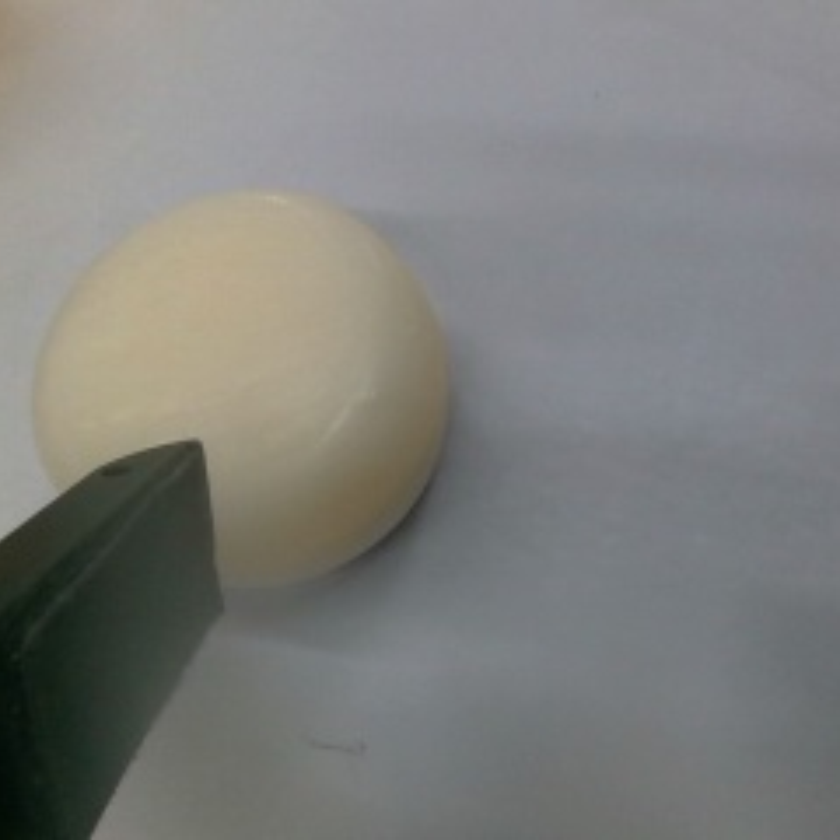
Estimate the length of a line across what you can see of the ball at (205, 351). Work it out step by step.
Physical span ≈ 6.8 cm
Opposite edges: (80, 280), (429, 480)
Span in the image = √((429 − 80)² + (480 − 280)²) = 402 px
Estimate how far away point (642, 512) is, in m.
0.139
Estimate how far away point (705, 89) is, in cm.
17.2
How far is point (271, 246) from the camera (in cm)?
12.6
